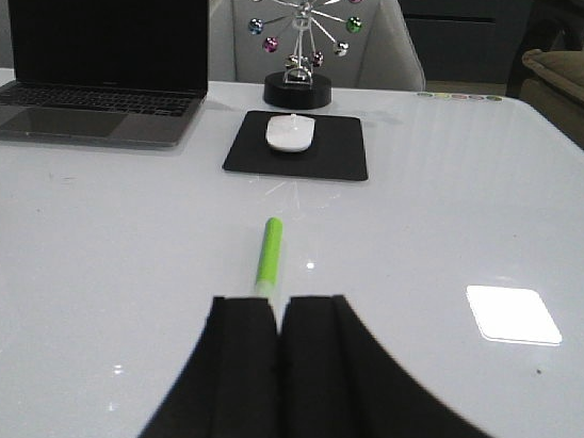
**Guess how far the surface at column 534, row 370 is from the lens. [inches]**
The camera is 13.8 inches from the surface at column 534, row 370.

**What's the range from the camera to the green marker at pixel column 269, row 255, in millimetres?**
423 millimetres or so.

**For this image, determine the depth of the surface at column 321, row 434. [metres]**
The surface at column 321, row 434 sits about 0.081 metres away.

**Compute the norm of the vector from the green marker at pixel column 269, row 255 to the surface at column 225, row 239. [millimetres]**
Roughly 56 millimetres in a straight line.

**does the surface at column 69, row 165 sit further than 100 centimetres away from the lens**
No.

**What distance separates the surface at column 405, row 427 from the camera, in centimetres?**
The depth is 7.7 centimetres.

